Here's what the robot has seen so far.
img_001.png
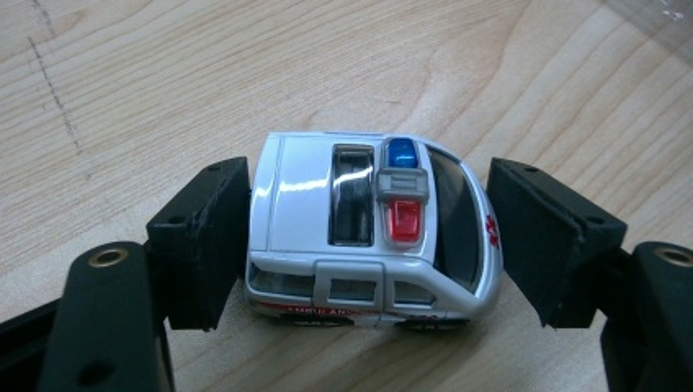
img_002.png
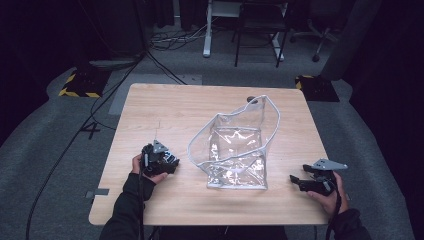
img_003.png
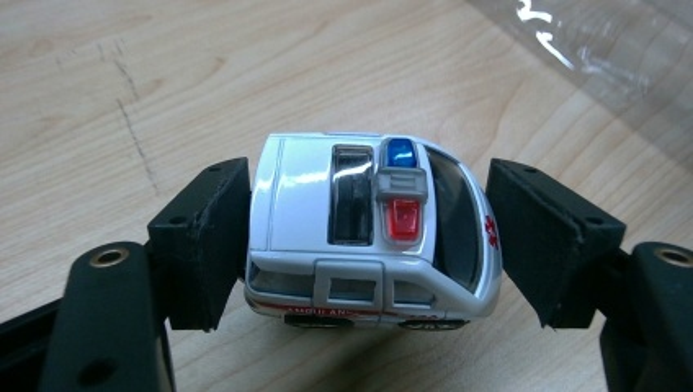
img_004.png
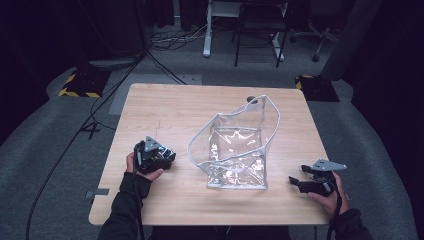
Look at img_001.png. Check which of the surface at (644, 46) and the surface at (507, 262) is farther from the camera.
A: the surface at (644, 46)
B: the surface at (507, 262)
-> A
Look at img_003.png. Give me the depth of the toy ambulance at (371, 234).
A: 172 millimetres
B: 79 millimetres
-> B
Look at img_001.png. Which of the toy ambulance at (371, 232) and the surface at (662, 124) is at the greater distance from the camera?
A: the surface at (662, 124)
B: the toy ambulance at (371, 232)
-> A
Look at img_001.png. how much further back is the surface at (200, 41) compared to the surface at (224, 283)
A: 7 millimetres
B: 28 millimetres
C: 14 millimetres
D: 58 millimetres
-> D
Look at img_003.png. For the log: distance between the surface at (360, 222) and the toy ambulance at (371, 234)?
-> 4 millimetres.
